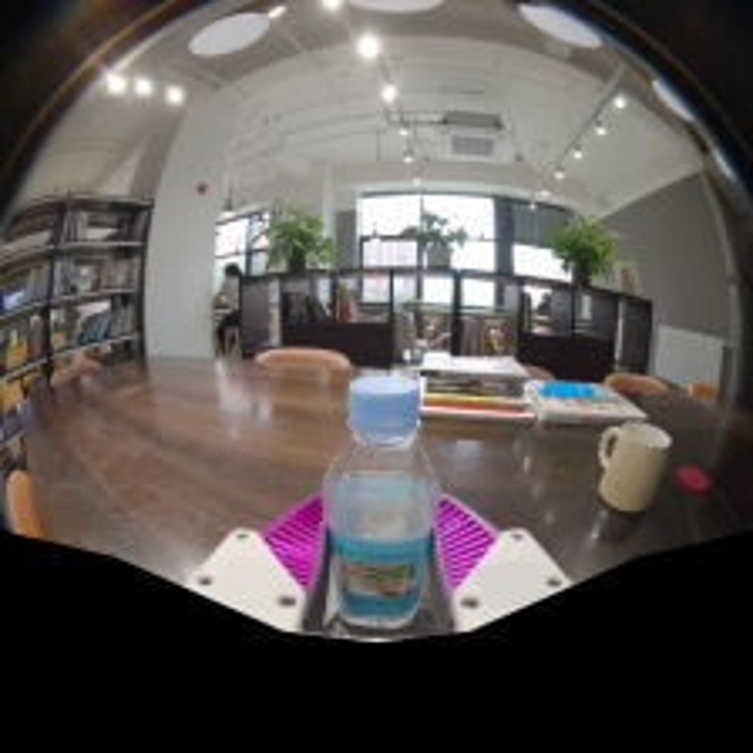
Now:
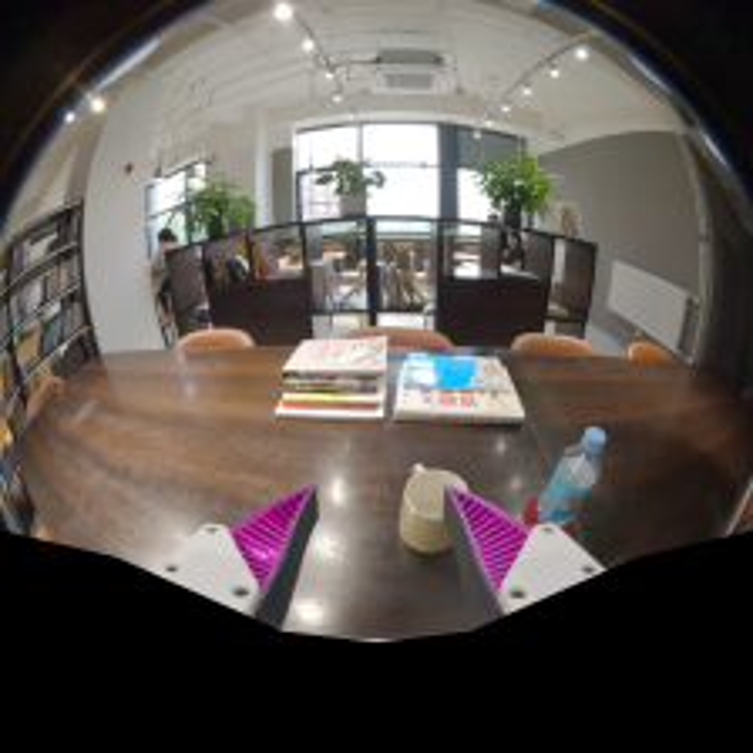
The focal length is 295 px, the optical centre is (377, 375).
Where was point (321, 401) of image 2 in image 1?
[465, 401]
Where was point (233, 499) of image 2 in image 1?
hidden
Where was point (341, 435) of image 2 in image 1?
[496, 431]
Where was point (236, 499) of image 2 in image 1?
hidden
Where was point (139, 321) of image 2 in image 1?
[195, 348]
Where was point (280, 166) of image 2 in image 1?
[344, 229]
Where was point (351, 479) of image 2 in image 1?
[530, 464]
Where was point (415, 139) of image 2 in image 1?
[475, 213]
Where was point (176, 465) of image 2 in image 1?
[281, 448]
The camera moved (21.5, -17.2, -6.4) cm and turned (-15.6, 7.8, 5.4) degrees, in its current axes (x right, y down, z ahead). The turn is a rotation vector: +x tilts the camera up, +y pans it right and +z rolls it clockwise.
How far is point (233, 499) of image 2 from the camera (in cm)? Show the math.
Match in image 1: hidden, so can't triangulate
Depth by eye ~ 42.1 cm
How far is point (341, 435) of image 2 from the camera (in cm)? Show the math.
Match in image 1: (496, 431)
Lens distortion: too large to triangulate
Depth by eye ~ 57.3 cm
